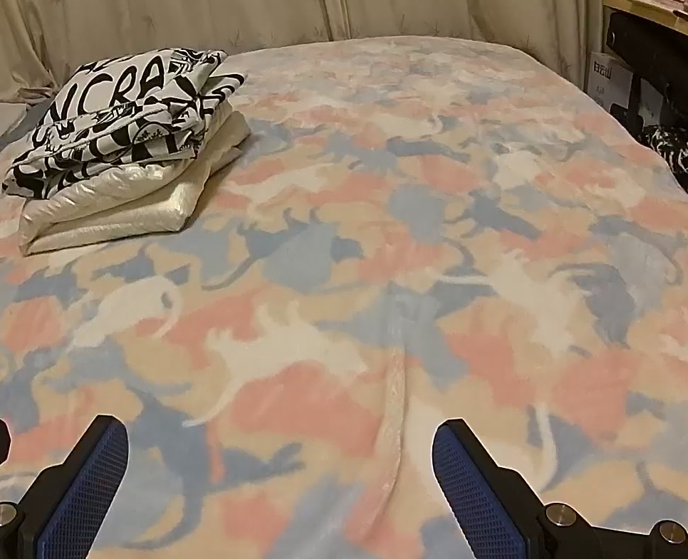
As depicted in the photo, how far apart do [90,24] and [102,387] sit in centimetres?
162.9

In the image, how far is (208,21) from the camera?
4.619 ft

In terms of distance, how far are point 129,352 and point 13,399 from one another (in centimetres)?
16.5

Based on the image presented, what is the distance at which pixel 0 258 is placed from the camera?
61.9 centimetres

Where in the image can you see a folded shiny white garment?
(112,210)

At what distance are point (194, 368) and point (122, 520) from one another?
0.177 meters

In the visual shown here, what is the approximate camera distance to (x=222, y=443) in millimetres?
369

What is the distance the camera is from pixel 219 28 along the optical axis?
1.435 metres

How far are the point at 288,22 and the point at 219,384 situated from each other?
1487 millimetres

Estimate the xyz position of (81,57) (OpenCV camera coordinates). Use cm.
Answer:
(-103.4, -94.3, 141.3)

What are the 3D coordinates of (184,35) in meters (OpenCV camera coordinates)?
(-0.578, -0.955, 1.434)

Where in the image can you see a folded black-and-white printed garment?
(126, 122)

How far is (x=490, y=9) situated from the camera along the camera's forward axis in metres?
1.379

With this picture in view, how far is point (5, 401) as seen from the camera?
39.8cm

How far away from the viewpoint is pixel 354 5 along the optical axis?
1420 mm

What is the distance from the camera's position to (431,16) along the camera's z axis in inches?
57.35
